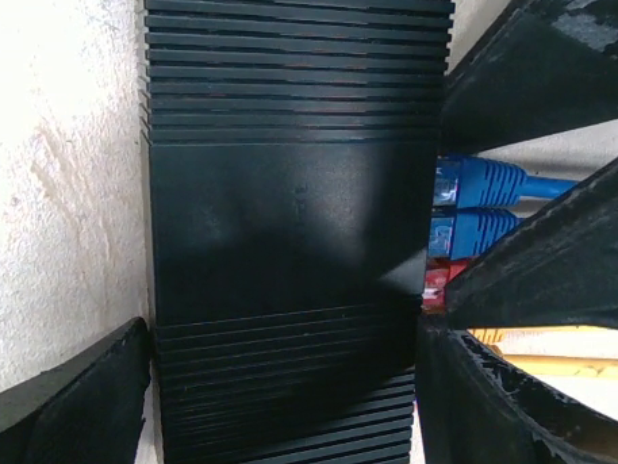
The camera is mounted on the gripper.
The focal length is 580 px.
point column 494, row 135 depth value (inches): 6
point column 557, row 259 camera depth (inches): 4
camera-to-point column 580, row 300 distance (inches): 4
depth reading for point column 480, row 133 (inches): 6
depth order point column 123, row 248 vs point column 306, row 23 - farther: point column 123, row 248
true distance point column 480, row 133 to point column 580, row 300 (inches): 2
